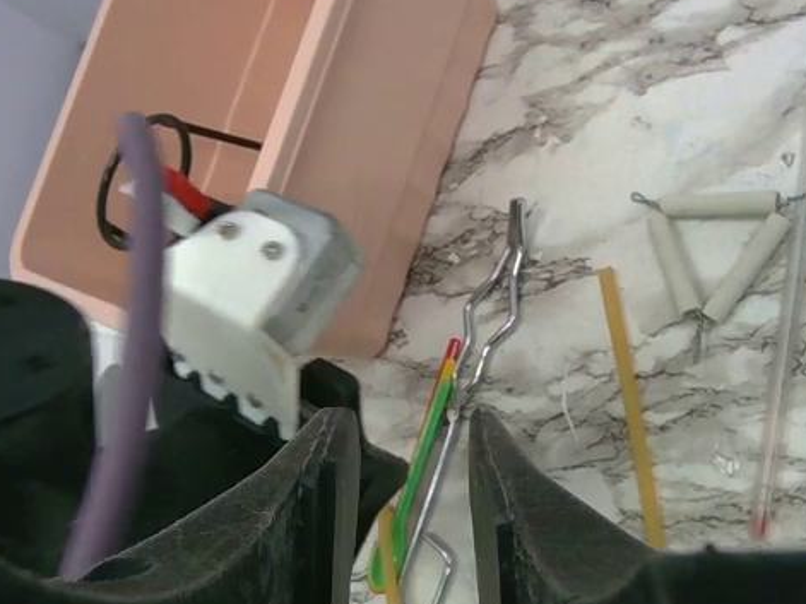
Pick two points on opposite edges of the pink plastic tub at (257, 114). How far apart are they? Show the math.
Physical size ≈ 23.0 cm
Endpoints: (84, 55), (438, 176)
Apparent size = √((438 - 84)² + (176 - 55)²) = 374 px
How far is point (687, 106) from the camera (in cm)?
38.0
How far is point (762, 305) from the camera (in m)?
0.34
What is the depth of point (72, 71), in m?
0.81
